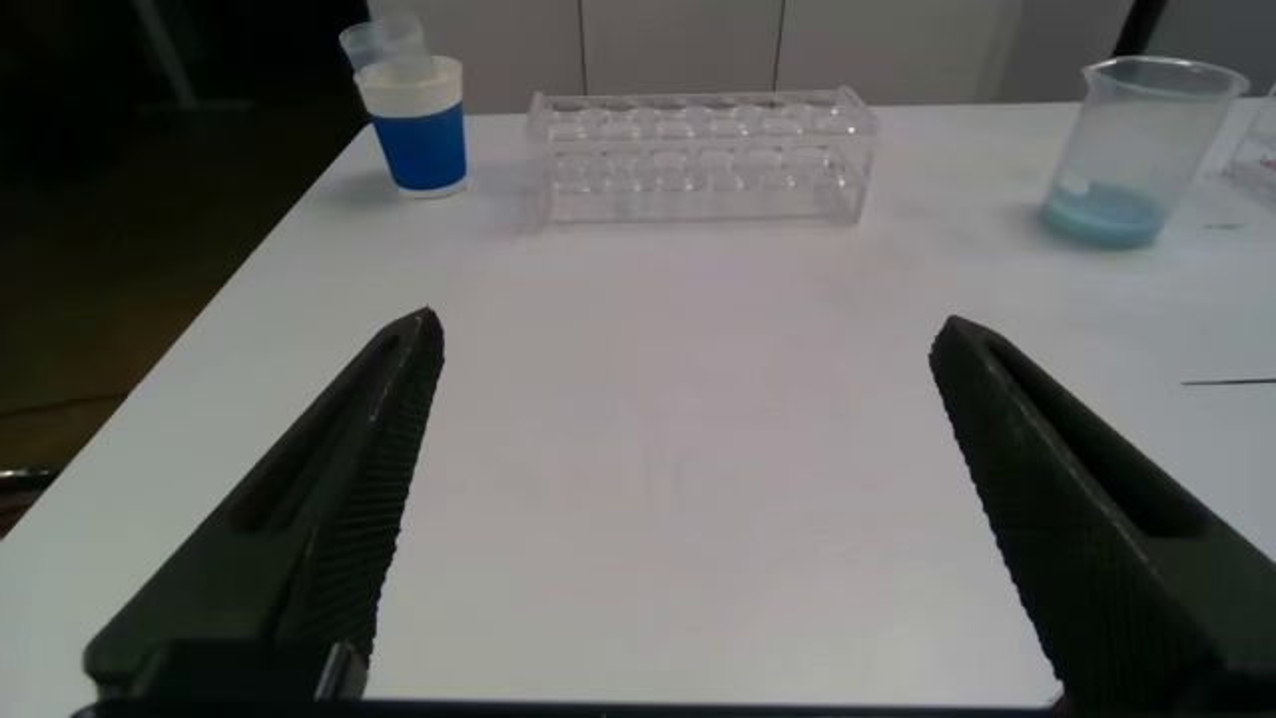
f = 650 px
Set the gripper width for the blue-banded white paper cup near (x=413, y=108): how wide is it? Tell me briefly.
Measured across, the blue-banded white paper cup near (x=413, y=108) comes to 6.2 centimetres.

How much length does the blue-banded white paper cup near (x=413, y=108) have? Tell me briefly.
Taking its longest dimension, the blue-banded white paper cup near (x=413, y=108) measures about 8.7 centimetres.

